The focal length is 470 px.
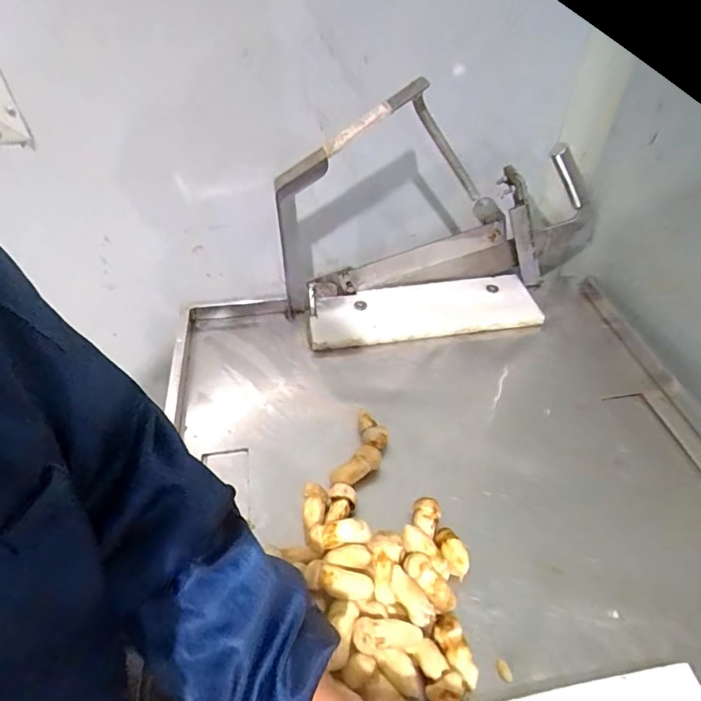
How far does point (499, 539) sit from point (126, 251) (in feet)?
1.988

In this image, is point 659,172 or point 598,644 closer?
point 598,644

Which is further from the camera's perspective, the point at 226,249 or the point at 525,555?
the point at 226,249

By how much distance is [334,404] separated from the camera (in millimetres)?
575

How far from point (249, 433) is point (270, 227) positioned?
0.297m

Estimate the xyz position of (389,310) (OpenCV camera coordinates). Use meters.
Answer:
(0.054, -0.056, 0.660)

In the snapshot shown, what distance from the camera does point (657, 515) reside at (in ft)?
1.493

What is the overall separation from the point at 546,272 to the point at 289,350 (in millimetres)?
470

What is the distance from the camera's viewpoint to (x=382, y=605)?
0.386 meters

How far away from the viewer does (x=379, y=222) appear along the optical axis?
0.728m

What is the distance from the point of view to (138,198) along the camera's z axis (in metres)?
0.651

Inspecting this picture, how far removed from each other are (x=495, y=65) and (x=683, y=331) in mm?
378

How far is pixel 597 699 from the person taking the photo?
34.7 cm

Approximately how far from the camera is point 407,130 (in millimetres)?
569

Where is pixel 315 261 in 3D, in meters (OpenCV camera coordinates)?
(-0.055, -0.142, 0.756)

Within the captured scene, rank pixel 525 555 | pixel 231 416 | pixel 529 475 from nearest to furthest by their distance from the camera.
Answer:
pixel 525 555 < pixel 529 475 < pixel 231 416

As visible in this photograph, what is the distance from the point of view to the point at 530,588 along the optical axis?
0.419 m

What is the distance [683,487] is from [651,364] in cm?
15.3

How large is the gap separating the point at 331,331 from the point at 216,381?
16.3 cm

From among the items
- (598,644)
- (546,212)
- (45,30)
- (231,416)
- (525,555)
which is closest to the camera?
(598,644)

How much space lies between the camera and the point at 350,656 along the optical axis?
362mm

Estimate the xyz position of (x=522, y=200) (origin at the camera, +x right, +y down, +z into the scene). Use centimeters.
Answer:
(21.8, -19.0, 60.0)

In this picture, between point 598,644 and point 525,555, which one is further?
point 525,555
